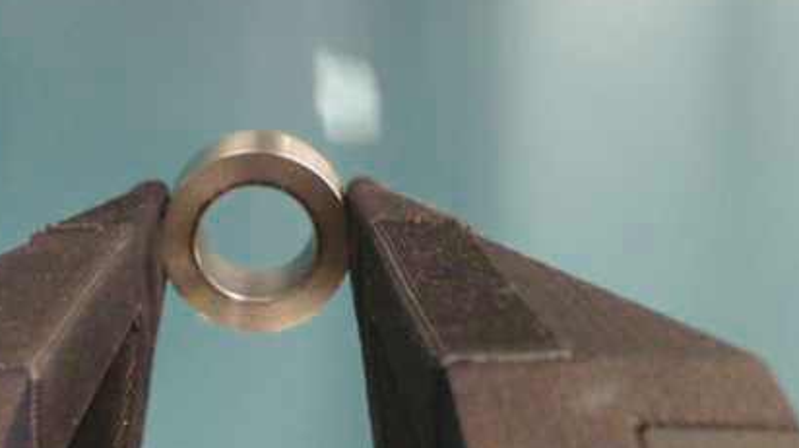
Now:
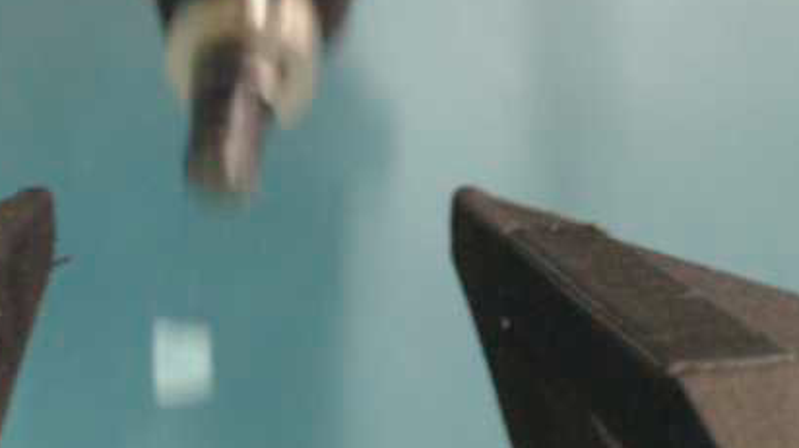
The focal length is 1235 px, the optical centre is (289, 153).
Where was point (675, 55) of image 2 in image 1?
out of view
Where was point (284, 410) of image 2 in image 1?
[462, 140]
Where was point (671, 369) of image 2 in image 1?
on the gripper
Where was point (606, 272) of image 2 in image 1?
on the gripper
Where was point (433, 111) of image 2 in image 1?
out of view
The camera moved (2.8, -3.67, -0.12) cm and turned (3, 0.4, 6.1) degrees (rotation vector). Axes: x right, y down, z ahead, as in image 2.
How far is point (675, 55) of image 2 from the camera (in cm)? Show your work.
Same point in image 1: out of view, so can't triangulate
Depth by eye ~ 22.6 cm
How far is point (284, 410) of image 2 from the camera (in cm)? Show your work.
Same point in image 1: (462, 140)
Lens distortion: small
Without the rotation = (462, 140) rotated by (-3, -0.4, -6.1) degrees = (454, 187)
Disparity in y = 187 - 410 = -223 px
Pixels from centre = 187 - 153 = 34 px
Depth = (focal length * move down - pixels from centre * move ahead) / disparity = (1235 * (-3.67) - 34 * (-0.12)) / (-223) = (-4532.45 - (-4.08)) / (-223) = -4528.37 / (-223) = 20.3 cm
